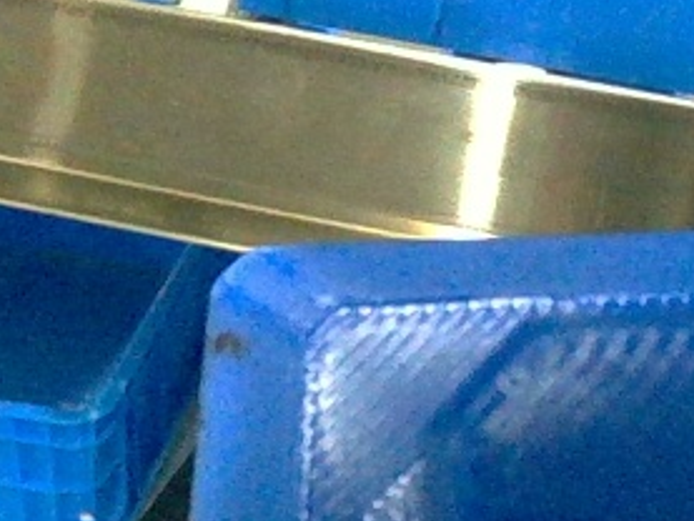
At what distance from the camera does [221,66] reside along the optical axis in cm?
36.7

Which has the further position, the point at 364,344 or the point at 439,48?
the point at 439,48

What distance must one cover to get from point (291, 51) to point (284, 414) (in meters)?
0.290

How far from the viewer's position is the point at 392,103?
358 mm

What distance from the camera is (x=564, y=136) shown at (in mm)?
349

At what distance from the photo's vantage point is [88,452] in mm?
768

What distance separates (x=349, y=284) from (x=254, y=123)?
296 millimetres

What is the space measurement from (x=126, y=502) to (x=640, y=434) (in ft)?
2.693

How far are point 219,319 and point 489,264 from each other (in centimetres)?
2.5

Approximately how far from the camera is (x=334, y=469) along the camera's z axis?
0.076m

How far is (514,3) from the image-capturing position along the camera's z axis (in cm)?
38.9

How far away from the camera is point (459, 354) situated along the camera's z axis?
0.264 ft

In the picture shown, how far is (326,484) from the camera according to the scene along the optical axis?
7.5 centimetres

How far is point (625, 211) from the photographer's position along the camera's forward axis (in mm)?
360

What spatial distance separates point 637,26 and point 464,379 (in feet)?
1.103

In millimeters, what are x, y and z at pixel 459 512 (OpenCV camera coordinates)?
(8, 17, 69)

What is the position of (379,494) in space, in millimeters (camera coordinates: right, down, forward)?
(2, 16, 73)

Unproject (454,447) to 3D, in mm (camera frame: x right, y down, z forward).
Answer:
(8, 13, 73)

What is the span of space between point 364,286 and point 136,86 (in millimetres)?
312
